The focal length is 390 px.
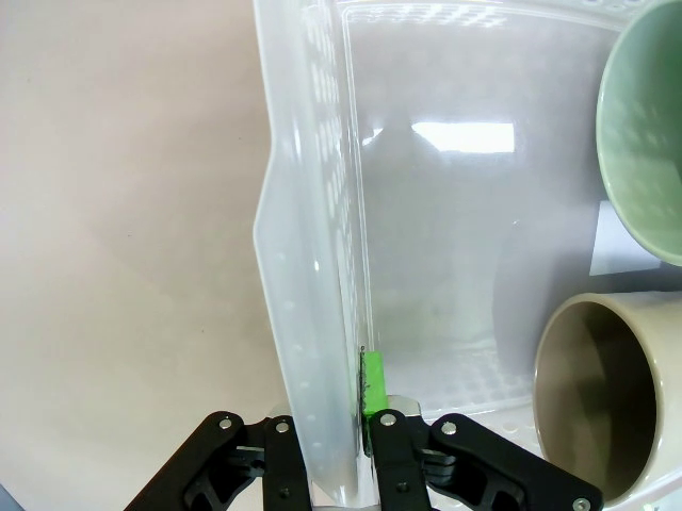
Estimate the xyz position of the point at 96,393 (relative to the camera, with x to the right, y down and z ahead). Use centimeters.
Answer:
(-14.5, 7.9, 19.7)

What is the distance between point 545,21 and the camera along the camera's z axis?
0.13m

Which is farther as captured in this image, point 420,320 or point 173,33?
point 420,320

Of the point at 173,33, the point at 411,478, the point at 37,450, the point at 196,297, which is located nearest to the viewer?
the point at 411,478

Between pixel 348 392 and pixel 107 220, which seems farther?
pixel 107 220

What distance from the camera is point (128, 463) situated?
22.3 centimetres

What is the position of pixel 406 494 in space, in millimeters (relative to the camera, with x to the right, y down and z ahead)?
(16, 52, 75)

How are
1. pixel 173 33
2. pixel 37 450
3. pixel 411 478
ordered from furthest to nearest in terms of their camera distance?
1. pixel 37 450
2. pixel 173 33
3. pixel 411 478

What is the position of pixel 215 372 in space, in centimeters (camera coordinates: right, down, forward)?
(-6.1, 5.6, 18.8)

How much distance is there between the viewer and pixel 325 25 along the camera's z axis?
0.13 meters

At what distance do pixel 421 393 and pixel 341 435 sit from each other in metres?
0.12

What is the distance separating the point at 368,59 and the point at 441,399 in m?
0.18

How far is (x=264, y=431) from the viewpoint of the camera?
0.331 feet

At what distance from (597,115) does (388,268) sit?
12.6 centimetres

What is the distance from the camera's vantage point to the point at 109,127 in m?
0.14

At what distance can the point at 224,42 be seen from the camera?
132 millimetres

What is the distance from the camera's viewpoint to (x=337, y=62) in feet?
0.45

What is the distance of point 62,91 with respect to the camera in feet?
0.44

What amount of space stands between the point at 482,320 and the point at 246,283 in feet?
0.38

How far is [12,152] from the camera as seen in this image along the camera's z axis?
0.14 metres

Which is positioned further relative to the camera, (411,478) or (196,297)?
(196,297)

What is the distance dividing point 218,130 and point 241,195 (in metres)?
0.03

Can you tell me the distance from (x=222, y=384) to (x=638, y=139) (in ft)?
0.83
